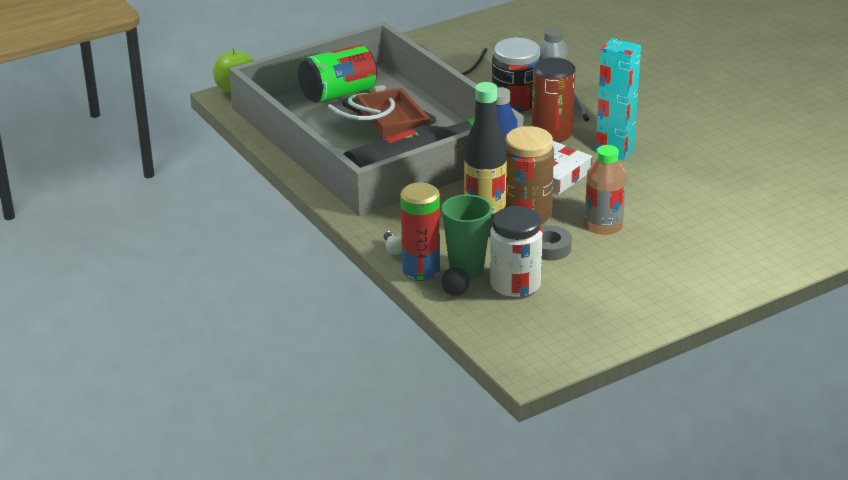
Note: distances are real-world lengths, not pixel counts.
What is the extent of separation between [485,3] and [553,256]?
2.92m

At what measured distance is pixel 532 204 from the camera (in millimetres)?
2383

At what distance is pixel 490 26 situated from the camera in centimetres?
296.1

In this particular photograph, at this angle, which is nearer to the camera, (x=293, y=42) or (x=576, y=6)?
(x=576, y=6)

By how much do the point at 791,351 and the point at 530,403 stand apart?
1.71 meters

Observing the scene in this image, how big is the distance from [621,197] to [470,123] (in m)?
0.32

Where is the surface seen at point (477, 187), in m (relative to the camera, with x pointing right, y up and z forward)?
(0.076, 0.075, 2.345)

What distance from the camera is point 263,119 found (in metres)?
2.62

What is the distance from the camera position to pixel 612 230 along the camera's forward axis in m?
2.39

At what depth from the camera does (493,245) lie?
7.329 ft

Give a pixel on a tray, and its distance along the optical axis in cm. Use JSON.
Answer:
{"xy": [400, 114], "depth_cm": 260.1}

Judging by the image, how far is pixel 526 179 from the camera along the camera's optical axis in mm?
2360

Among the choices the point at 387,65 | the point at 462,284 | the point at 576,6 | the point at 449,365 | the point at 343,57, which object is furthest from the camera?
the point at 449,365

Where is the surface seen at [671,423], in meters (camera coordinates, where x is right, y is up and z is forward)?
(0.520, -0.385, 3.452)

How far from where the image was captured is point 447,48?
2.89 metres

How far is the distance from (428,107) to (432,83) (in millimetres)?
42

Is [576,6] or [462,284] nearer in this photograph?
[462,284]

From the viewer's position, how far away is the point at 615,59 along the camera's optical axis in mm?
2480
